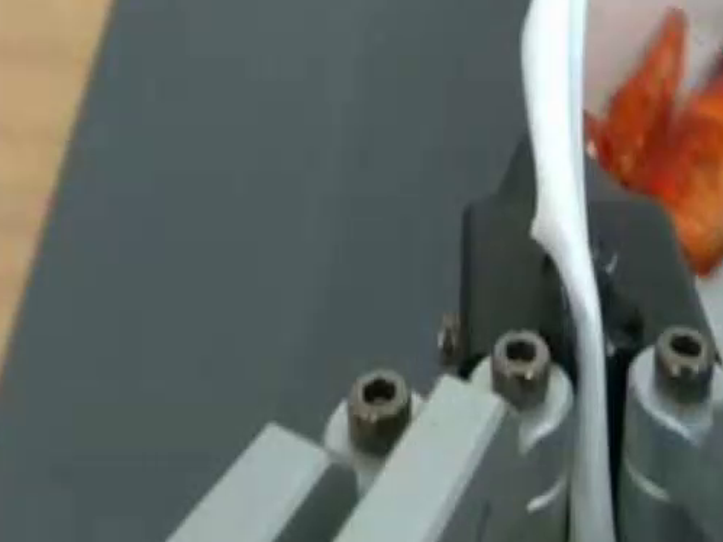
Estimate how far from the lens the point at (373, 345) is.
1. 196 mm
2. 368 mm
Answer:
1. 196 mm
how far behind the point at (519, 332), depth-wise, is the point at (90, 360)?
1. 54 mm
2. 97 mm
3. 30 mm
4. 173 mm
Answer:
2. 97 mm
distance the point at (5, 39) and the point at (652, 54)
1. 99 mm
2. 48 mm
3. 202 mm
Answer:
3. 202 mm
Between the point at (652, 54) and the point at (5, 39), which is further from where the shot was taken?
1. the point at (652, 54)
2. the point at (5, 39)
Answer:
2. the point at (5, 39)
